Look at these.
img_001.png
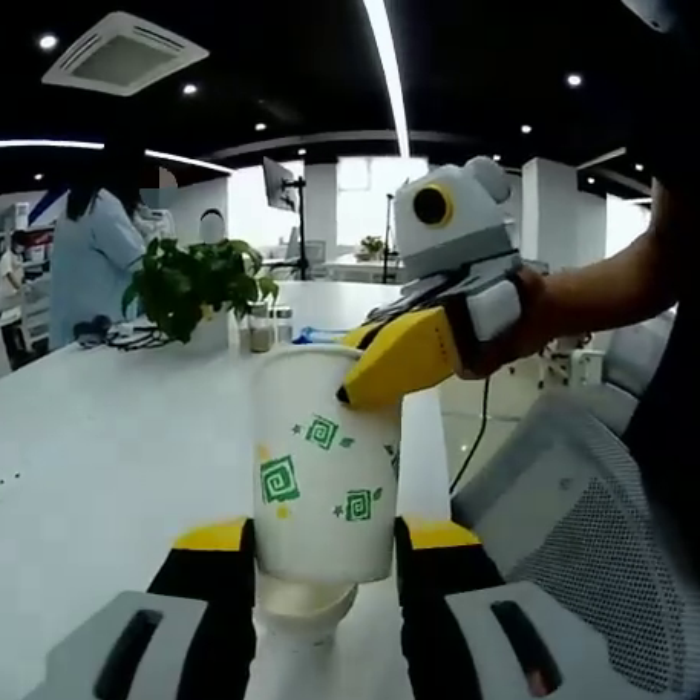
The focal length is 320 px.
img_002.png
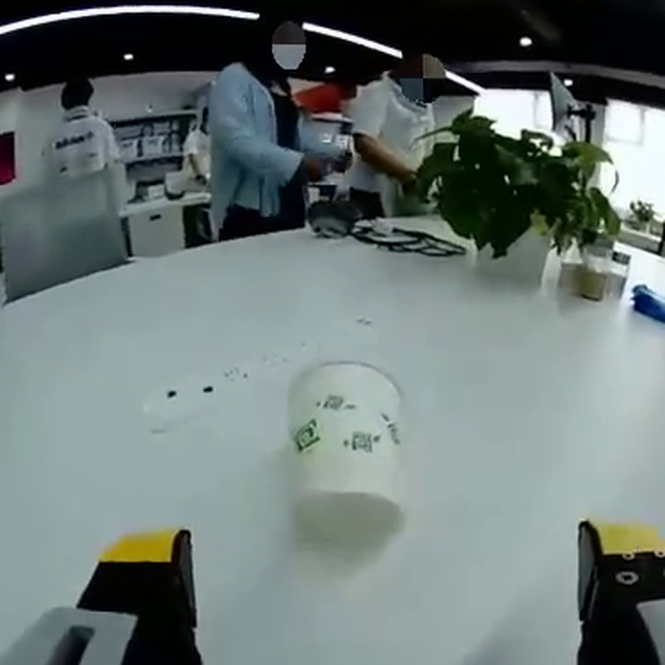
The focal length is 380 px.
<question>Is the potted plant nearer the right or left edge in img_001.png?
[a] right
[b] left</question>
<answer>[b]</answer>
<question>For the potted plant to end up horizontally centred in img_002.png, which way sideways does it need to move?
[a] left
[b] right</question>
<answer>[a]</answer>
